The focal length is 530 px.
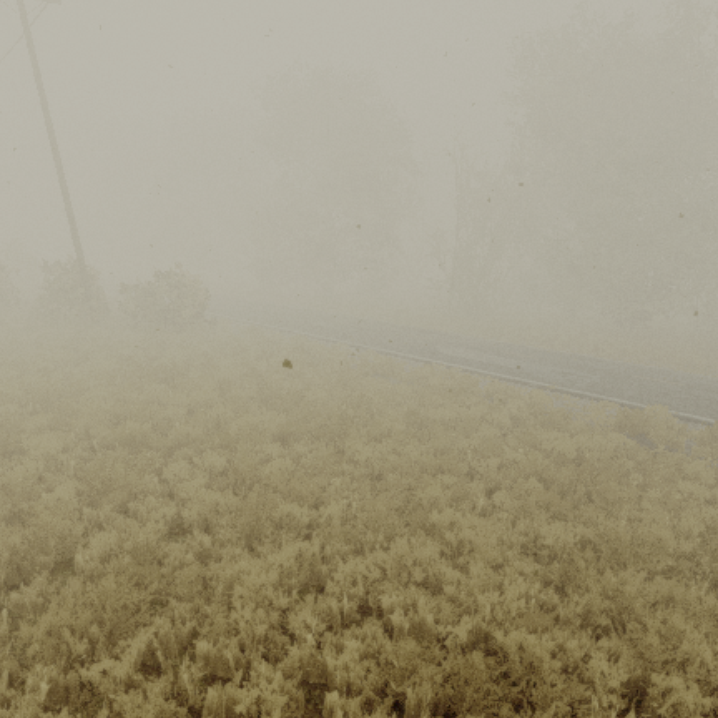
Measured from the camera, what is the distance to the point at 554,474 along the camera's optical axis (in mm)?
8911

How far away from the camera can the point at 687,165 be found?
2840cm

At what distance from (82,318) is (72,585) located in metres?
20.4

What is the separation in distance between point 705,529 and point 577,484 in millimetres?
1879

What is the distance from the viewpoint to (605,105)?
3186cm

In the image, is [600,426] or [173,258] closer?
[600,426]

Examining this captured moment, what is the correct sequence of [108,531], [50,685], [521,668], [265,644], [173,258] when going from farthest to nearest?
[173,258] > [108,531] > [265,644] > [521,668] > [50,685]

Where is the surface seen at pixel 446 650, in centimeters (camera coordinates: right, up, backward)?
(86, -290, -506)

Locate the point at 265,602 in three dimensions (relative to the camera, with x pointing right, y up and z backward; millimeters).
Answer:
(-967, -2518, -5301)

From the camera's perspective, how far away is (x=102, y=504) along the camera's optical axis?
25.8ft

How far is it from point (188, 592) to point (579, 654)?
408 cm

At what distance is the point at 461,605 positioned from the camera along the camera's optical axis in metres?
5.83

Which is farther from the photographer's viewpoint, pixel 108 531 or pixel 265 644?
pixel 108 531

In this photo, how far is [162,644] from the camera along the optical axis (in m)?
4.94

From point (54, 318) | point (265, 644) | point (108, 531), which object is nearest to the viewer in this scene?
point (265, 644)

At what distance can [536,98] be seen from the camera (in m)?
34.2

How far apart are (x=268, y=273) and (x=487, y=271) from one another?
18.0 metres

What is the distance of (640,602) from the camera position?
555 cm

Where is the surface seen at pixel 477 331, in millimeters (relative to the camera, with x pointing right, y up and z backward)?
(6423, 1390, -28930)

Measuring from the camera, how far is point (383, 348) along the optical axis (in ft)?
70.3

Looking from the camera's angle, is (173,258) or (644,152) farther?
(173,258)
